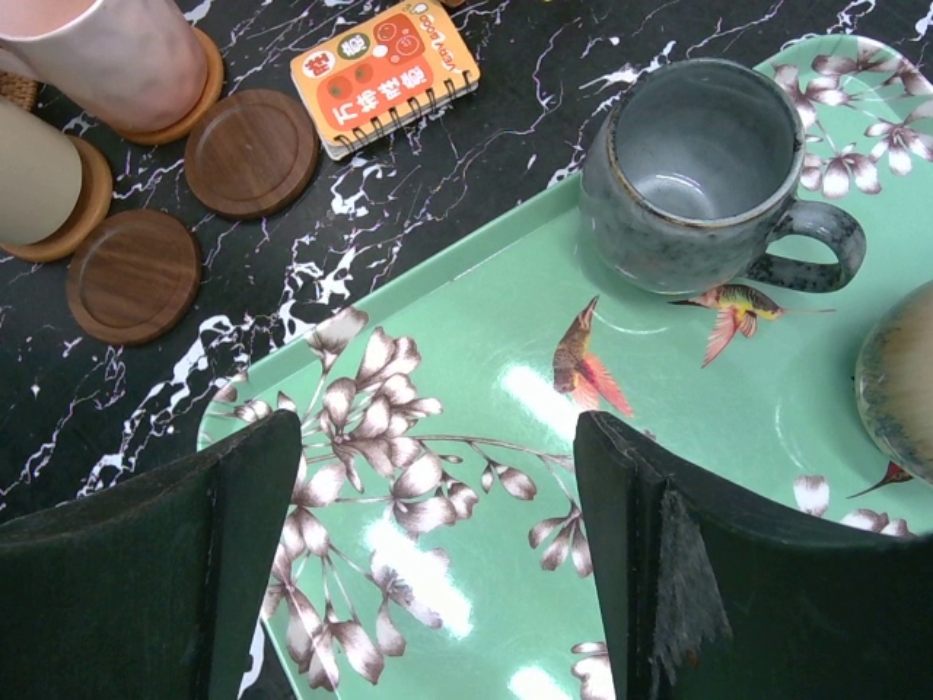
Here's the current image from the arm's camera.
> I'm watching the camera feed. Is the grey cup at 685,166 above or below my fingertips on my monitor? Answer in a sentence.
The grey cup at 685,166 appears above the fingertips in the image.
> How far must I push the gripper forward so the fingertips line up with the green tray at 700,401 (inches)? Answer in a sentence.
The axial distance from the jaws to the green tray at 700,401 is 3.5 in.
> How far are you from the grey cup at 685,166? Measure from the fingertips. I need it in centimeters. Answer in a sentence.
The gap between the jaw tips and the grey cup at 685,166 is about 23.4 cm.
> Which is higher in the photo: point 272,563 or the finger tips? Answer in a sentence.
The finger tips are higher in the photo.
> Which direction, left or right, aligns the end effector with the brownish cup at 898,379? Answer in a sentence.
The side of the gripper that the brownish cup at 898,379 is on is the right.
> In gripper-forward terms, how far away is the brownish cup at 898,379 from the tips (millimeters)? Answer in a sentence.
The forward distance from the fingertips along the gripper's axis to the brownish cup at 898,379 is 56 mm.
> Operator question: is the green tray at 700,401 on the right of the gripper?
yep
